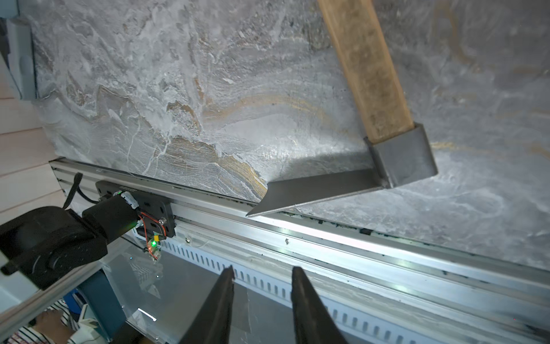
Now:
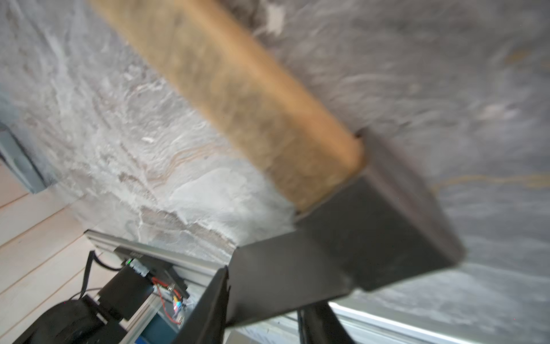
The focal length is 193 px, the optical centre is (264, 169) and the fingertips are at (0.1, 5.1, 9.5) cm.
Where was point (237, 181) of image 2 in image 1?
[289, 124]
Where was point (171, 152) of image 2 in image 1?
[244, 94]
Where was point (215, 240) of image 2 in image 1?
[241, 173]
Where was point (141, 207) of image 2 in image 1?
[175, 136]
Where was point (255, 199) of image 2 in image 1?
[296, 140]
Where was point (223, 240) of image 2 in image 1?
[249, 173]
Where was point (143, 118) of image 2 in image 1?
[234, 65]
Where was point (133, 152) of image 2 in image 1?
[203, 87]
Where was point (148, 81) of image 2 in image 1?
[257, 43]
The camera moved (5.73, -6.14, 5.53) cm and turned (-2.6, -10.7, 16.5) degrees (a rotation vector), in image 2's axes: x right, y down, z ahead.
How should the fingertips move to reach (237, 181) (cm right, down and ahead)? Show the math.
Match in image 1: (289, 124)
Lens distortion: small
With the camera's turn undone = (289, 124) rotated by (2.6, 10.7, -16.5) degrees = (311, 102)
Parallax in y = 102 - 181 = -79 px
Pixels from centre = 102 - 169 = -67 px
Depth = (focal length * move down - pixels from centre * move ahead) / parallax = (193 * (-6.14) - (-67) * 5.53) / (-79) = (-1185.02 - (-370.51)) / (-79) = -814.51 / (-79) = 10.3 cm
Right of the camera = (x - centre x) * depth / focal length = (237 - 264) * 10.3 / 193 = -1.4 cm
Down from the camera = (y - centre y) * depth / focal length = (181 - 169) * 10.3 / 193 = 0.6 cm
From the fingertips = (right, down, depth) - fingertips = (-1.4, 0.6, 10.3) - (0.1, 5.1, 9.5) = (-1.5, -4.5, 0.8) cm
Between the fingers? no
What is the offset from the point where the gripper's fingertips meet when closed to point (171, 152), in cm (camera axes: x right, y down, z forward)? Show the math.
Match in image 1: (244, 94)
Lens distortion: small
With the camera's turn undone = (244, 94) rotated by (2.6, 10.7, -16.5) degrees = (258, 89)
Parallax in x = 258 - 171 = 87 px
Pixels from centre = 258 - 264 = -6 px
Depth = (focal length * move right - pixels from centre * move ahead) / parallax = (193 * 5.73 - (-6) * 5.53) / 87 = (1105.89 - (-33.18)) / 87 = 1139.07 / 87 = 13.1 cm
Right of the camera = (x - centre x) * depth / focal length = (171 - 264) * 13.1 / 193 = -6.3 cm
Down from the camera = (y - centre y) * depth / focal length = (152 - 169) * 13.1 / 193 = -1.2 cm
From the fingertips = (right, down, depth) - fingertips = (-6.3, -1.2, 13.1) - (0.1, 5.1, 9.5) = (-6.4, -6.3, 3.6) cm
Between the fingers? no
